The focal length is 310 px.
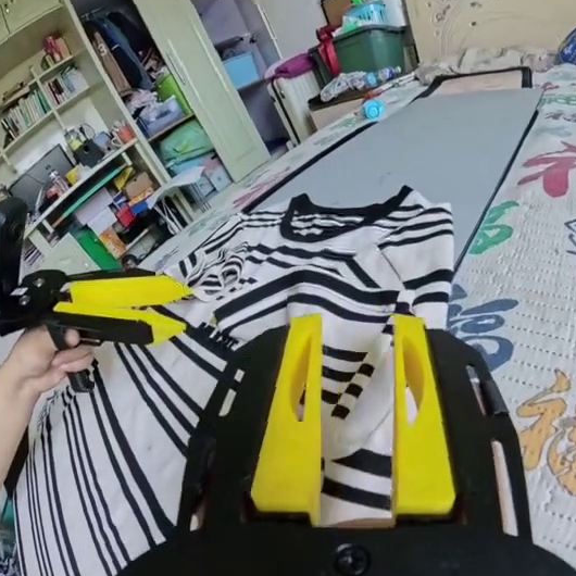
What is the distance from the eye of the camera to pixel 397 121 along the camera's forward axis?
2.454 ft

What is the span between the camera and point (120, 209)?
2332 millimetres

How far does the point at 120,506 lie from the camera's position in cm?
21.5

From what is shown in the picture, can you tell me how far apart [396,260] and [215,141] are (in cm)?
248.2

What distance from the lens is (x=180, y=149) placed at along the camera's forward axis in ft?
7.474

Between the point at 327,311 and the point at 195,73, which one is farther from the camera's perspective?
the point at 195,73

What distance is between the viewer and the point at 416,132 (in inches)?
23.54

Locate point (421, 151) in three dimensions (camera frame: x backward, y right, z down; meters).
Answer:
(-0.492, 0.227, -0.252)

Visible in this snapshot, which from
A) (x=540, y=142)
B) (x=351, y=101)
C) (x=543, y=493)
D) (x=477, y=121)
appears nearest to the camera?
(x=543, y=493)

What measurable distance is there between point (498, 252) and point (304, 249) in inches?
8.40

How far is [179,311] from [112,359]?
0.139 meters

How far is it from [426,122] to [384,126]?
0.135 m

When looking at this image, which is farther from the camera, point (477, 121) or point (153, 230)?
point (153, 230)

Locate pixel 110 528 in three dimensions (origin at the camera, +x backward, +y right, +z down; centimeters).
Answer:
(-20.1, -17.4, 20.3)

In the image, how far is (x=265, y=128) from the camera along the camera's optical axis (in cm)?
272.1

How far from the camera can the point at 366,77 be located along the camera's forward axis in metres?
1.442

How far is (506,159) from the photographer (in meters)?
0.350

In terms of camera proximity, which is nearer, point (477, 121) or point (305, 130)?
point (477, 121)

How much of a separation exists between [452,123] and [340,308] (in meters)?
0.584

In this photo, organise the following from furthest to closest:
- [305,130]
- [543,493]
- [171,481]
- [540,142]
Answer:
[305,130]
[540,142]
[171,481]
[543,493]

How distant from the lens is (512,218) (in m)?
0.255

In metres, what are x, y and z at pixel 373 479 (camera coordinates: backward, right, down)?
(-0.147, 0.045, 0.108)

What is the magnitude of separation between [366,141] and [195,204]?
195.7cm
